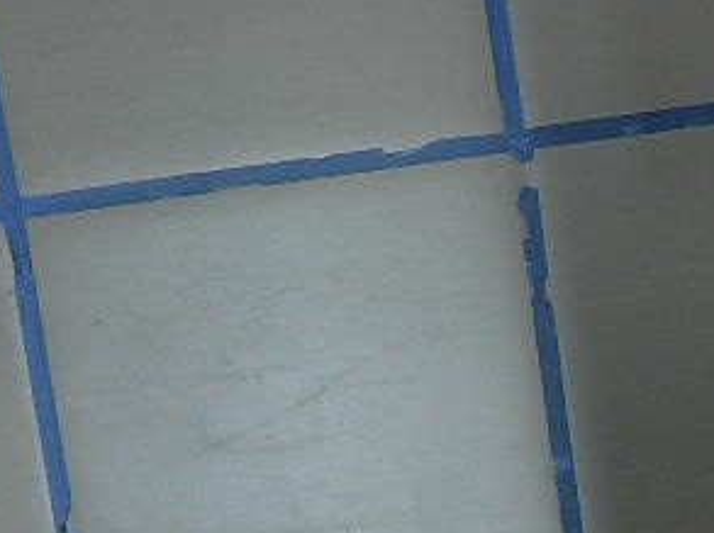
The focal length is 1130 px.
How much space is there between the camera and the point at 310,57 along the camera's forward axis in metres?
0.53

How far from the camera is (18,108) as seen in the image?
547 millimetres

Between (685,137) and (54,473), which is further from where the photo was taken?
(54,473)

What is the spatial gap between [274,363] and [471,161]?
0.13 m

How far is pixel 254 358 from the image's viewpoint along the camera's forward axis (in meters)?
0.55

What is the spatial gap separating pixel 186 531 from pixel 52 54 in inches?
9.26

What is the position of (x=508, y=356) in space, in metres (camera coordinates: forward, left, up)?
(0.534, -0.072, -0.043)

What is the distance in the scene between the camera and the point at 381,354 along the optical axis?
541 millimetres

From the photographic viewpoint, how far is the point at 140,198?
0.55 m

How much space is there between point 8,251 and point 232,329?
0.11 m

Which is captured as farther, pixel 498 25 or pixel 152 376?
pixel 152 376

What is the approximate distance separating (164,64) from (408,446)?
21.4cm

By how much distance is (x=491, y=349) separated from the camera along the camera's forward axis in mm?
535

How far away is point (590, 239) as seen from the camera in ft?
1.72

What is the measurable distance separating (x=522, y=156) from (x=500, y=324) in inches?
3.16

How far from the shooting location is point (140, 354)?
554mm

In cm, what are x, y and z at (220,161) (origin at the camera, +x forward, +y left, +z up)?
(54.0, 6.3, 4.9)

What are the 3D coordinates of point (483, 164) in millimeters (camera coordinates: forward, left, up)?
(526, -59, 48)

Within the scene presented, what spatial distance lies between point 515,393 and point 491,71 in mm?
153

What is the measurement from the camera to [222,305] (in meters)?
0.55
